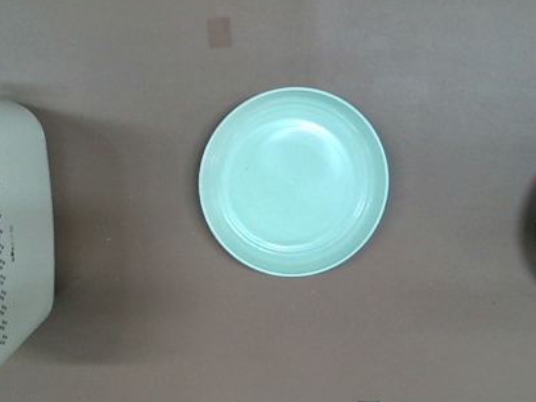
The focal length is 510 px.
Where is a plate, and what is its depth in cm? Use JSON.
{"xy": [294, 172], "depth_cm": 54.8}
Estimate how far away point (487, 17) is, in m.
0.534
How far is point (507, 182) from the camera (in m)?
0.566
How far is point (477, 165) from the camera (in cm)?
56.1
